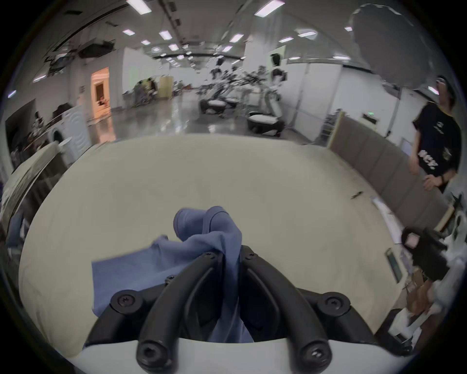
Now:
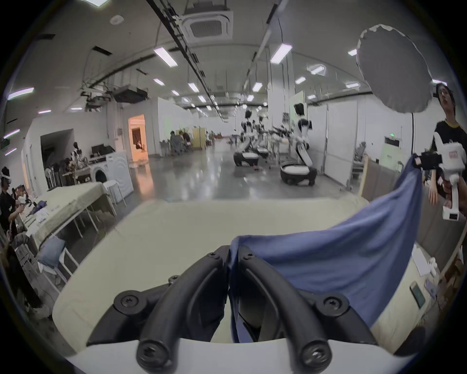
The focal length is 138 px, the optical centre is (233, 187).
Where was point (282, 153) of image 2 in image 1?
[252, 105]
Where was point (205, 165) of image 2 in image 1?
[170, 114]
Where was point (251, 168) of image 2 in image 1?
[216, 116]
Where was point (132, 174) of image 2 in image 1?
[93, 131]
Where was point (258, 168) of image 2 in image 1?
[223, 116]
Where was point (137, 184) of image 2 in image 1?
[98, 141]
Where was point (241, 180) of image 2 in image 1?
[204, 127]
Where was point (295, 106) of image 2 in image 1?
[272, 56]
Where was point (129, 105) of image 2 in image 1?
[93, 60]
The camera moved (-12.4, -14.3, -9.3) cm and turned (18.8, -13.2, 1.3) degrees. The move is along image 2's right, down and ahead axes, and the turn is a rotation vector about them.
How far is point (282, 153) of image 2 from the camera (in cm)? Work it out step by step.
In image 1: (252, 105)
Lens distortion: too large to triangulate
Depth ≈ 539.3 cm
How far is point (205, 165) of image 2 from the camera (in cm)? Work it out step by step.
In image 1: (170, 114)
Lens distortion: too large to triangulate
Depth ≈ 430.8 cm
